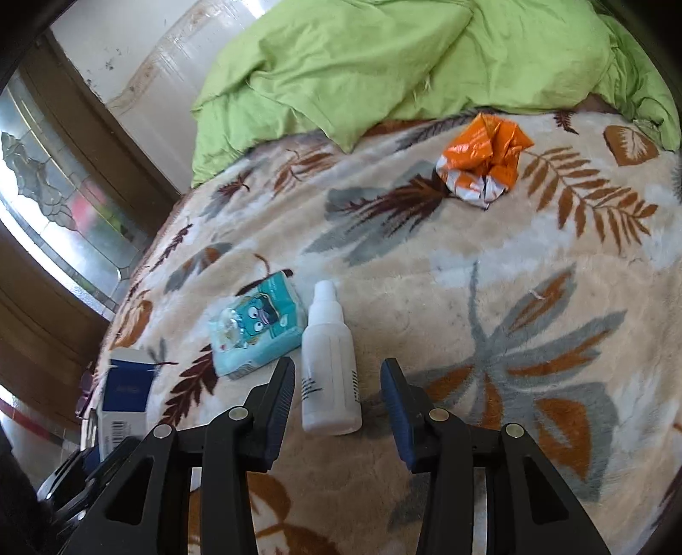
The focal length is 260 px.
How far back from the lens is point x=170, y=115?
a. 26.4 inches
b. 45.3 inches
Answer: a. 26.4 inches
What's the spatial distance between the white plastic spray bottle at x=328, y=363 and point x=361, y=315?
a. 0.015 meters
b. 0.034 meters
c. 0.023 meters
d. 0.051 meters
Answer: d. 0.051 meters
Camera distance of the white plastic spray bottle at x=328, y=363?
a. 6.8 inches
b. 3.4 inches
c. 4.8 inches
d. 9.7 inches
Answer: c. 4.8 inches
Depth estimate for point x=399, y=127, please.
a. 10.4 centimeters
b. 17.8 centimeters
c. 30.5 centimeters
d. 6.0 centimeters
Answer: c. 30.5 centimeters
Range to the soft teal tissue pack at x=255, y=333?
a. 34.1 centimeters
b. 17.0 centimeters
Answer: b. 17.0 centimeters
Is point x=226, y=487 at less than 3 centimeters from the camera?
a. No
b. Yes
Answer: a. No
